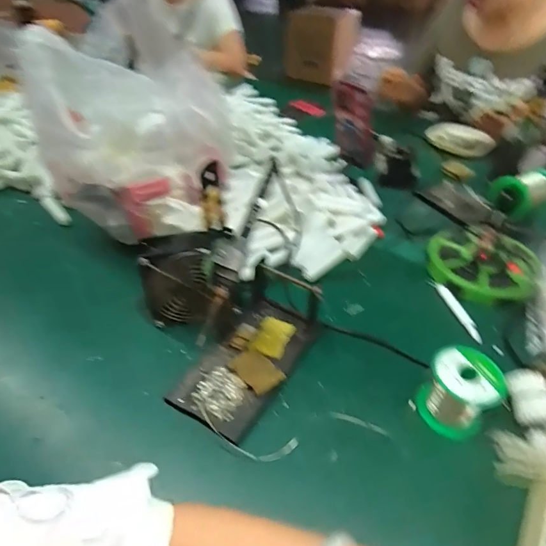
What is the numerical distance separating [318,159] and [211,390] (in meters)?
0.620

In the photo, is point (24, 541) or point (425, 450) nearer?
point (24, 541)

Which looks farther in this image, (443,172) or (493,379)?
(443,172)

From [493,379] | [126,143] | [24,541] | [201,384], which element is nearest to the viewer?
[24,541]

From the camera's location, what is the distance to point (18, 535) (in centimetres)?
21.4

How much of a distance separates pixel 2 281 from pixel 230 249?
58.9cm

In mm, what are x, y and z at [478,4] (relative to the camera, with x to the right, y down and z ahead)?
(419, -544, 823)

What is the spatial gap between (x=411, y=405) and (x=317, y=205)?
35.9 centimetres

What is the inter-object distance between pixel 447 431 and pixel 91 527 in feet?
1.145

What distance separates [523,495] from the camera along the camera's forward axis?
364 mm

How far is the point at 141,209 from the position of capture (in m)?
0.563

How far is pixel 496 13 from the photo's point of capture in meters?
0.845

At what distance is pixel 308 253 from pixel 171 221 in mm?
213

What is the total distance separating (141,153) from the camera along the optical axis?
56.2 cm

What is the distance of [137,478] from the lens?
0.942 feet

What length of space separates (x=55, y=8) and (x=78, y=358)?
4.220ft

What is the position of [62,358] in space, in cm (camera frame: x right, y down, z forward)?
(-44.2, 18.1, 83.3)

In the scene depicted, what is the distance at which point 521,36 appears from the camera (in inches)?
35.10

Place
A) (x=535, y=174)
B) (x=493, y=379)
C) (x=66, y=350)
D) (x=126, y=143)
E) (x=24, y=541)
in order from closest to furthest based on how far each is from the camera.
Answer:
(x=24, y=541) < (x=493, y=379) < (x=126, y=143) < (x=535, y=174) < (x=66, y=350)

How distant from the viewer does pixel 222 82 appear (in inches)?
47.65

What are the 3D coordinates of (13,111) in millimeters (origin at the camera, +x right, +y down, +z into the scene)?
(-456, -282, 725)

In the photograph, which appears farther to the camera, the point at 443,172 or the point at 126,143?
the point at 443,172

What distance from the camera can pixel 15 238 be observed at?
2.247 feet
